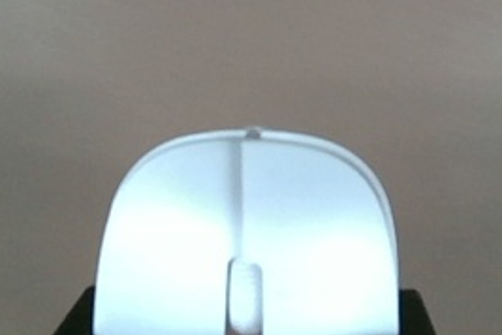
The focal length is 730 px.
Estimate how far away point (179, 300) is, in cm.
13.1
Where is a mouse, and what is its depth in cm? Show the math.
Pixel: (247, 319)
Opposite edges: (93, 322), (397, 322)
Apparent span = 397 - 93 = 304 px
True span ≈ 5.5 cm
Distance = focal length * true span / apparent span = 730 * 5.5 / 304 = 13.2 cm
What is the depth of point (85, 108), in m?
0.300
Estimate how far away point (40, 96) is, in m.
0.298
